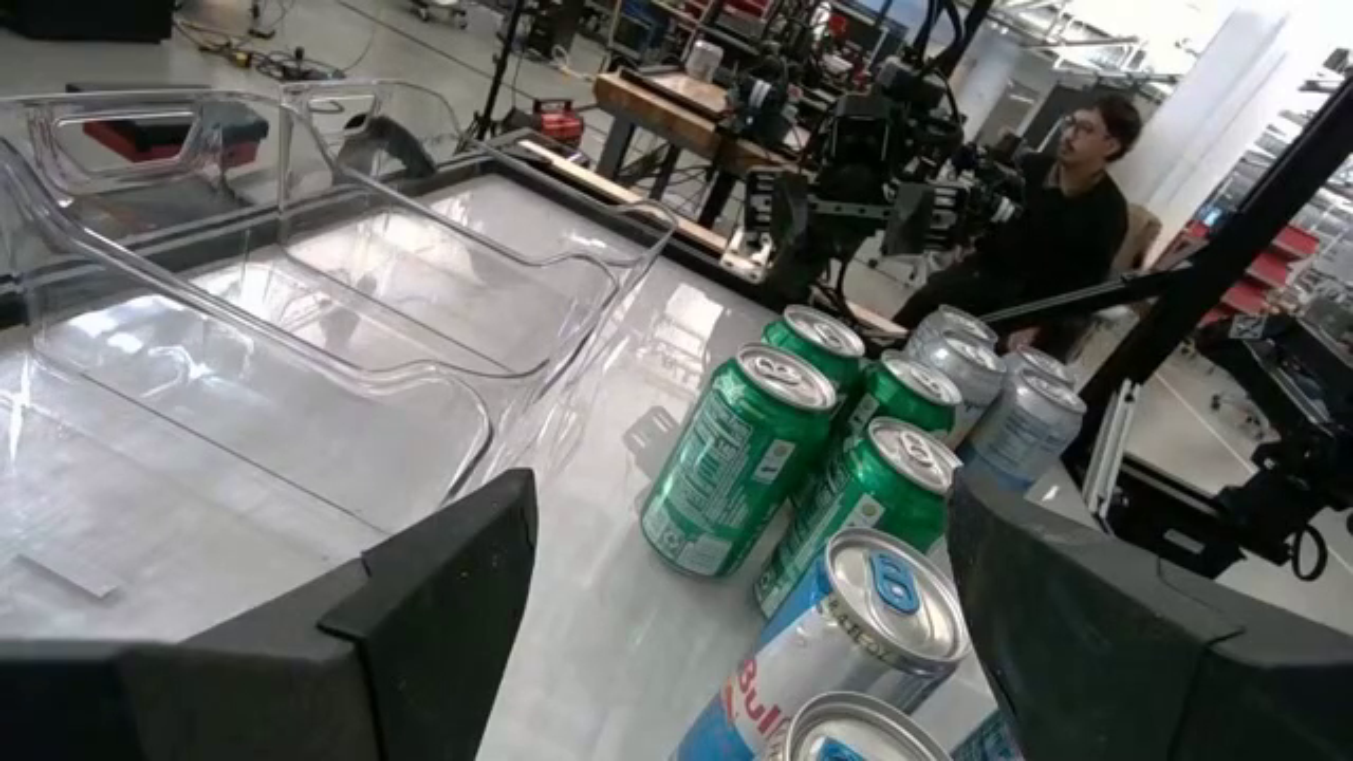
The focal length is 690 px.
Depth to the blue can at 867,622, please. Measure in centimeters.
20.4
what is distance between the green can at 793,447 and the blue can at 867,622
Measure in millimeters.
129
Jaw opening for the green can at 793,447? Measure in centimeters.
6.1
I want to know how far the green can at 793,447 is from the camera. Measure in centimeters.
32.6
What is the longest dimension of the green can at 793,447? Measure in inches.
5.0
